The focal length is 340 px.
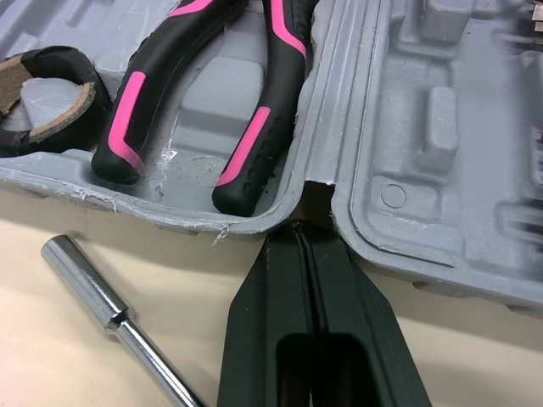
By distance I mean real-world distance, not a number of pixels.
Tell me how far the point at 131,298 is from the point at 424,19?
0.13m

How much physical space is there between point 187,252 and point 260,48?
7.8 centimetres

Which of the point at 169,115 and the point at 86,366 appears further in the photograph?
the point at 169,115

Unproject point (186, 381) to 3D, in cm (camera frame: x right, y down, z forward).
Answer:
(-2.2, 4.6, 8.4)

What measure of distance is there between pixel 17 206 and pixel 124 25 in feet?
0.24

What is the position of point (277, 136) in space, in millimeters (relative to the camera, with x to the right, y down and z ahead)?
(2, -19, 96)

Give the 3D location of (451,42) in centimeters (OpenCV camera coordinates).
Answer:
(6.4, -5.8, 11.7)

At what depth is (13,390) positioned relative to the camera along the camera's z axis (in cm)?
8.5

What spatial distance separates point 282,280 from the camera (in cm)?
7.0

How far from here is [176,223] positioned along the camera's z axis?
0.273 ft

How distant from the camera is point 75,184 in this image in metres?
0.09

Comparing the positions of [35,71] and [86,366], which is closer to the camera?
[86,366]

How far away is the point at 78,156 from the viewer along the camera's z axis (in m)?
0.10

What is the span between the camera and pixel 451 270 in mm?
75

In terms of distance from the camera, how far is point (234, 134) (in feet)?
0.36

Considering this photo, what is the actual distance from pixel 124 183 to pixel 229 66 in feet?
0.18

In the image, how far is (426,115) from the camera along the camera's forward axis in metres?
0.10

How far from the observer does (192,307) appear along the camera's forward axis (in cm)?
9.1

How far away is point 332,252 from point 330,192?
0.02 m

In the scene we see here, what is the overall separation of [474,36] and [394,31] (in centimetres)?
3.4

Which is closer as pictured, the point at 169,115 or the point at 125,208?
the point at 125,208
